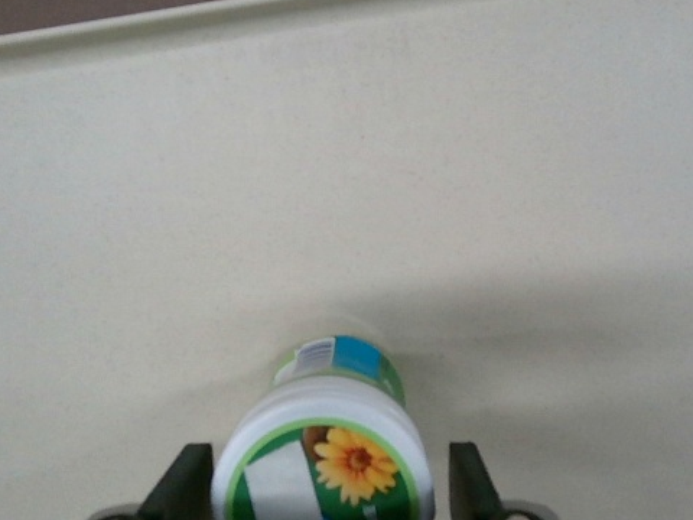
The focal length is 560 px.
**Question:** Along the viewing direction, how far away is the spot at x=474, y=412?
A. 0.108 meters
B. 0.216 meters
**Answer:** B.

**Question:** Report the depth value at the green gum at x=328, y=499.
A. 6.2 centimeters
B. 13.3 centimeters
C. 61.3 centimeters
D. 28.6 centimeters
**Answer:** B.

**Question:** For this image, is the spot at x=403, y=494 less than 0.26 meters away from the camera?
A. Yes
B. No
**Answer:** A.

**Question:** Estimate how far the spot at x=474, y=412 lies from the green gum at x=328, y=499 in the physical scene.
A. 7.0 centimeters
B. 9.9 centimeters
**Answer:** B.

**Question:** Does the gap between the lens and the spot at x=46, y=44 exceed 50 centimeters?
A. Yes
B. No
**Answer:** B.

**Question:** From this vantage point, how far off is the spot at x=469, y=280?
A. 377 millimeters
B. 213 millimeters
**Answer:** B.

